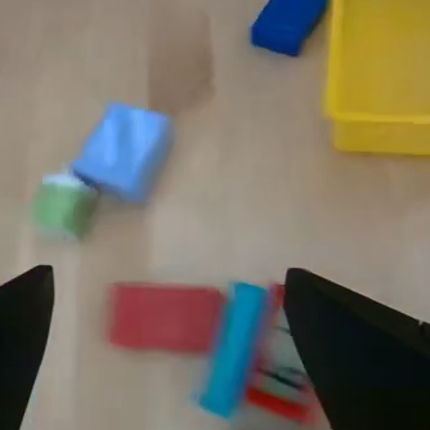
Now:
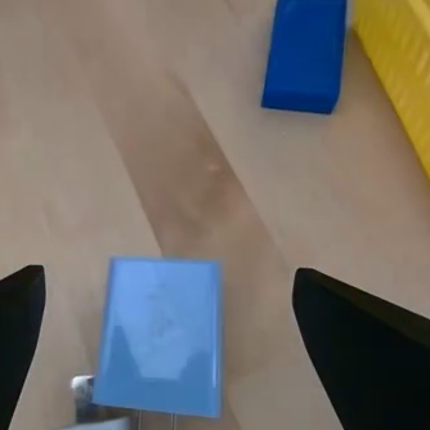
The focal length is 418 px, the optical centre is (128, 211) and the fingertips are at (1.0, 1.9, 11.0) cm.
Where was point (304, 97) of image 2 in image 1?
[279, 40]
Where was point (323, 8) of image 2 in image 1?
out of view
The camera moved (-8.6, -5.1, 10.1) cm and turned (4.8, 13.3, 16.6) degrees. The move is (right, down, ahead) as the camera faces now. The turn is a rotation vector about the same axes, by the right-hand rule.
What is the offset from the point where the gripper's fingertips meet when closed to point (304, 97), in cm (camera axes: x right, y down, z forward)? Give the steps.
Same point in image 1: (279, 40)
Lens distortion: small
Without the rotation = (279, 40) rotated by (-4.8, -13.3, -16.6) degrees = (129, 66)
Disparity in x = 129 − 304 = -175 px
Pixels from centre = 129 − 128 = 1 px
Depth = (focal length × move right − pixels from centre × move ahead) / disparity = (418 × (-8.6) − 1 × 10.1) / (-175) = (-3594.8 − 10.1) / (-175) = -3604.9 / (-175) = 20.6 cm
Right of the camera = (x − centre x) × depth / focal length = (304 − 128) × 20.6 / 418 = 8.7 cm
Down from the camera = (y − centre y) × depth / focal length = (97 − 211) × 20.6 / 418 = -5.6 cm
Offset = (right, down, depth) − fingertips = (8.7, -5.6, 20.6) − (1.0, 1.9, 11.0) = (7.7, -7.5, 9.6) cm
Is that point where the fingertips would close? no
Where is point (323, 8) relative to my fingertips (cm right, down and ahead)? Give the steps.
Same point in image 1: out of view, so can't triangulate
Estimated depth ≈ 21.1 cm
Right of the camera ≈ 10.0 cm
Down from the camera ≈ -10.4 cm
Offset = (right, down, depth) − fingertips = (10.0, -10.4, 21.1) − (1.0, 1.9, 11.0) = (9.0, -12.3, 10.1) cm
Is that point where the fingertips would close? no
